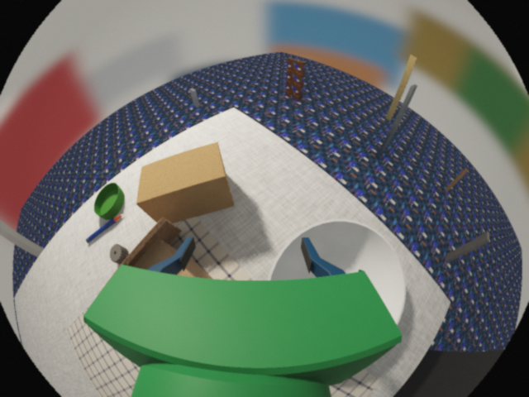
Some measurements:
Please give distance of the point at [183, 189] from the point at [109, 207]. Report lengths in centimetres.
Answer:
23.7 centimetres.
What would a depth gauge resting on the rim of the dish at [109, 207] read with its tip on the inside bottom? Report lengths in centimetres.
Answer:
2.1 centimetres.
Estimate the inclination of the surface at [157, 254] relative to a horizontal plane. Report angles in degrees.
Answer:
0°.
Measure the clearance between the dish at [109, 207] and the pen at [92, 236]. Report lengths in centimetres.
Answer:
0.7 centimetres.
